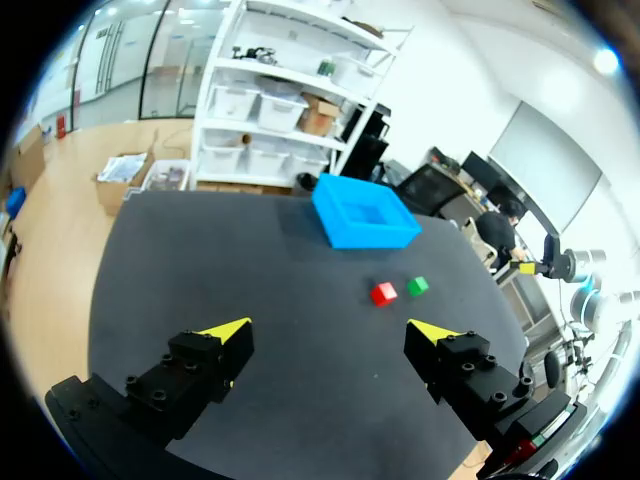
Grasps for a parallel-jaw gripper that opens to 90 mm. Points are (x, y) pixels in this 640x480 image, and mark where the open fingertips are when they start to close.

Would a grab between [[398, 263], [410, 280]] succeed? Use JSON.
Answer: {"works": false, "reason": "misses"}

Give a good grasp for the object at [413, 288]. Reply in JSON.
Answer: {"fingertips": [[401, 276], [427, 300]]}

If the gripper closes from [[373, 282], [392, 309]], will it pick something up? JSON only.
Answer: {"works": true}

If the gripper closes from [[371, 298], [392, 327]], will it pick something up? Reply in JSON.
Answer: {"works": false, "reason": "slips"}

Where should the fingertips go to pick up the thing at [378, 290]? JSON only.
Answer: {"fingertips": [[371, 279], [393, 313]]}

